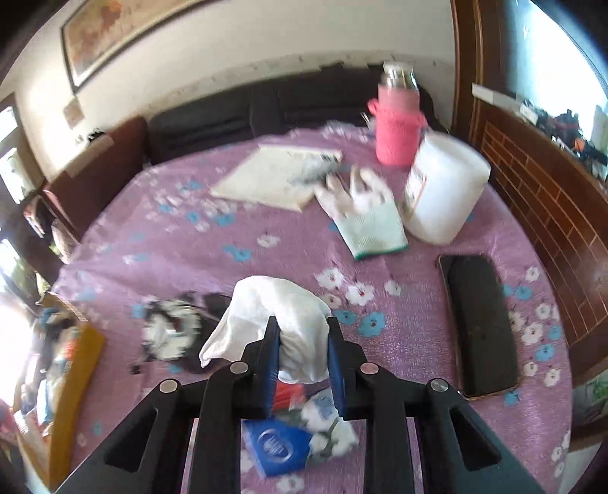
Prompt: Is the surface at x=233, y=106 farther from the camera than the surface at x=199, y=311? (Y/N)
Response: Y.

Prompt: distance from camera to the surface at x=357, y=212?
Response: 10.4 in.

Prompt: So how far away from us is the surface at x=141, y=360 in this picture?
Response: 8.0 in.

